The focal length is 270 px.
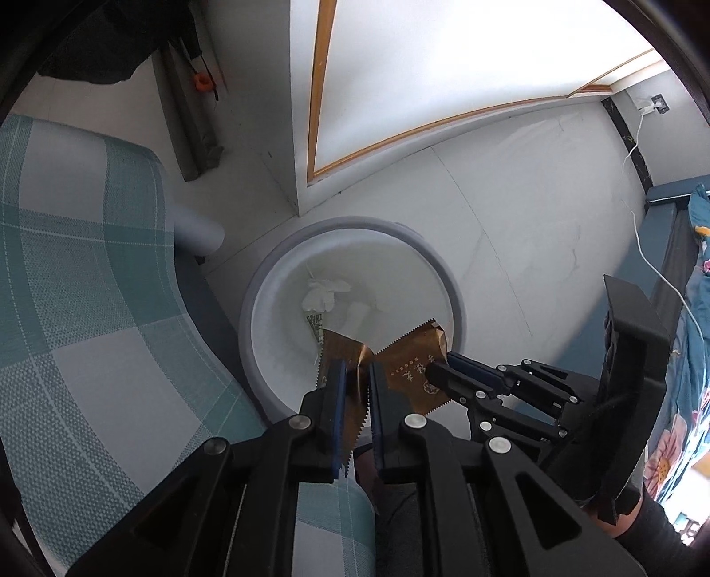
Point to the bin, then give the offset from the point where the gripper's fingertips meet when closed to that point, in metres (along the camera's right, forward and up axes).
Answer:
(444, 275), offset (0.079, 0.101, 0.058)

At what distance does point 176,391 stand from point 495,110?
60.4 cm

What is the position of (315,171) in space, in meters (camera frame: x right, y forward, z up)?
(-0.044, 0.288, 0.151)

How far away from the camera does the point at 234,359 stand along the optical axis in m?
0.249

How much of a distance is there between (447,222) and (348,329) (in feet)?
0.870

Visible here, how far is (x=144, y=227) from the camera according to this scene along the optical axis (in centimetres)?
15.8

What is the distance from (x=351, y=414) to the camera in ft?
0.362

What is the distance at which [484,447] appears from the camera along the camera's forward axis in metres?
0.062

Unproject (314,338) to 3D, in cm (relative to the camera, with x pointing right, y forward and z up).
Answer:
(-6.1, 42.0, -5.5)

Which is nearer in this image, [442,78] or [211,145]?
[442,78]

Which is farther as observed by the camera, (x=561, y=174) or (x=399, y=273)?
(x=561, y=174)

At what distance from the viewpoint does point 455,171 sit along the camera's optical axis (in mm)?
467

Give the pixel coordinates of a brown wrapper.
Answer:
[342, 355]

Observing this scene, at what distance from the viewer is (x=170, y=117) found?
1.174 ft

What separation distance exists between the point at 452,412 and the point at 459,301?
385mm

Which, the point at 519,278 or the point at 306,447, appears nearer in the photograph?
the point at 306,447

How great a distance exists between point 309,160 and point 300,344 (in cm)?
26.3

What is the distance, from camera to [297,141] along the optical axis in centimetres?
19.6

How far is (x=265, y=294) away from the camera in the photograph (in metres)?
0.228
